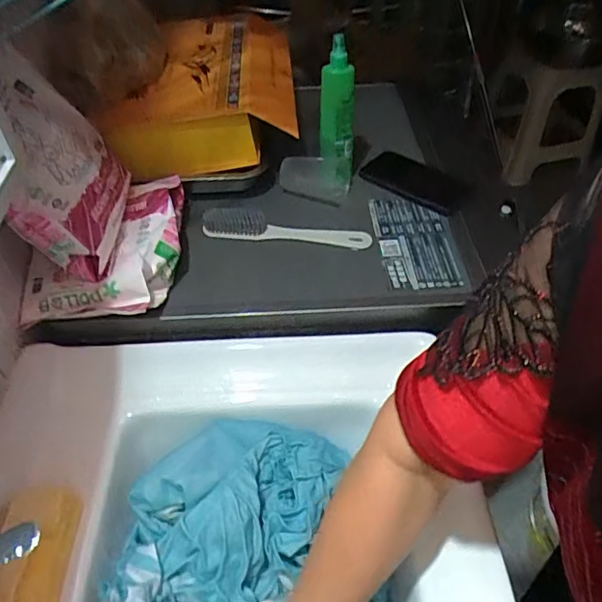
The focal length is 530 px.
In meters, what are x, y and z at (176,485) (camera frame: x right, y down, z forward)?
(-0.124, 0.185, 0.527)

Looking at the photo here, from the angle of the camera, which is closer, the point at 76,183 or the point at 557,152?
the point at 76,183

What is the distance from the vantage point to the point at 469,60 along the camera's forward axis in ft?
7.763

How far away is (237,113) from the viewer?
0.709m

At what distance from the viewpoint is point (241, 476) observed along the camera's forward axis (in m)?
0.540

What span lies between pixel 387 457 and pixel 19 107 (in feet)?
1.570

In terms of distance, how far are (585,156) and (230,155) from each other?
2.101 metres

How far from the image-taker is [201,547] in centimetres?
49.5

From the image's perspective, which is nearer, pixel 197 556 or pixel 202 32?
pixel 197 556

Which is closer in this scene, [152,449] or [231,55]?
[152,449]

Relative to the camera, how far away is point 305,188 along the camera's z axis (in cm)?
76.6

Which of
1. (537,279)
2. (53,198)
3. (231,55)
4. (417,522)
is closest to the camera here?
(537,279)

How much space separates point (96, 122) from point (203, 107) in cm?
14.8

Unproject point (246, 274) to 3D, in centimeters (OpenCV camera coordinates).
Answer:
(-7.2, -3.5, 69.7)

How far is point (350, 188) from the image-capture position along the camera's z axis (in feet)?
2.596

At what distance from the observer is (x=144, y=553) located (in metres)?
0.495

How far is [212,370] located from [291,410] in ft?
0.339

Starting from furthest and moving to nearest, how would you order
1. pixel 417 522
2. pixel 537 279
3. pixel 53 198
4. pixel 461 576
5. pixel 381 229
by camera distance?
pixel 381 229 > pixel 53 198 > pixel 461 576 > pixel 417 522 > pixel 537 279

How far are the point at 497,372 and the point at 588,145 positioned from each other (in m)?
2.453

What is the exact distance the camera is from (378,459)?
15.58 inches

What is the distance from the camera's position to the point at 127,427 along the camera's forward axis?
579 millimetres

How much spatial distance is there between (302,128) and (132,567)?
69.6 cm

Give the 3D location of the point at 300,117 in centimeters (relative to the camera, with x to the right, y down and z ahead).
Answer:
(-0.1, -31.0, 89.1)
